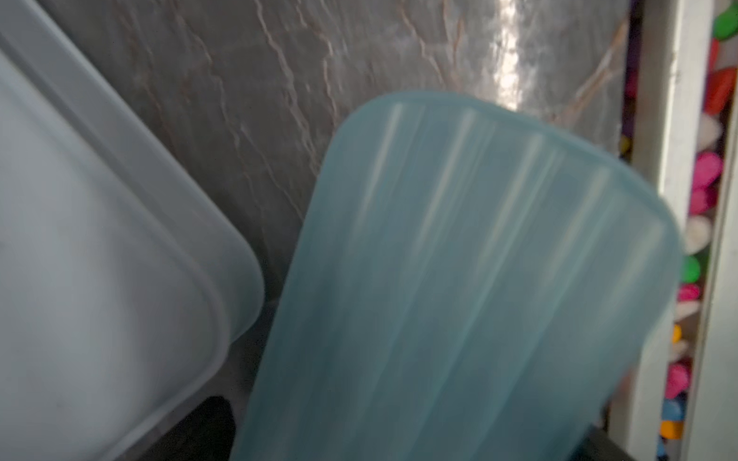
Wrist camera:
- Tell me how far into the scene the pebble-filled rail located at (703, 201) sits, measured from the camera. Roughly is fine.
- Close to 9 cm.
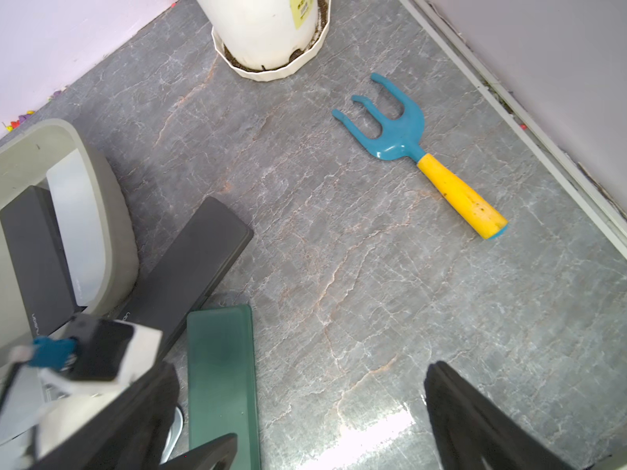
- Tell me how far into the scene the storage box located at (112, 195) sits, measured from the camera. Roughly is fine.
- Close to 31 cm.
